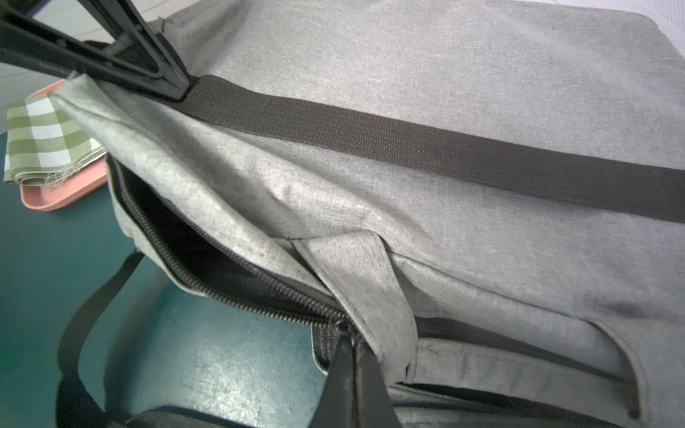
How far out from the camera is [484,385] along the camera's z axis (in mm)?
112

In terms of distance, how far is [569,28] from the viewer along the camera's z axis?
0.204m

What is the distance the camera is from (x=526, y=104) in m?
0.171

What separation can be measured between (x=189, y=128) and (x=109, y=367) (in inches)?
8.03

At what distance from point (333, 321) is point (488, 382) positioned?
83 mm

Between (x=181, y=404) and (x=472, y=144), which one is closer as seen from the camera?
(x=472, y=144)

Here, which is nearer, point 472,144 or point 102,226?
point 472,144

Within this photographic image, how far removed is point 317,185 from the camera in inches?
4.81

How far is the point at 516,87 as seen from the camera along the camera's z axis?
0.177 metres

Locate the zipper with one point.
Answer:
(233, 302)

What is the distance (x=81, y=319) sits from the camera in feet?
0.643

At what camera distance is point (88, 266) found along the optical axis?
0.773 ft

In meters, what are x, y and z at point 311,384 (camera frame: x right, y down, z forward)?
(-0.010, 0.046, 0.068)

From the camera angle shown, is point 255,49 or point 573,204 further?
point 255,49

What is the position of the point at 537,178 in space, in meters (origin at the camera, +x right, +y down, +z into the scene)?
(0.113, -0.017, 0.142)

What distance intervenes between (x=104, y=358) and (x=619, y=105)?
1.439ft

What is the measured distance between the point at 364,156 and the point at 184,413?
0.217m

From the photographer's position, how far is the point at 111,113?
0.110 m
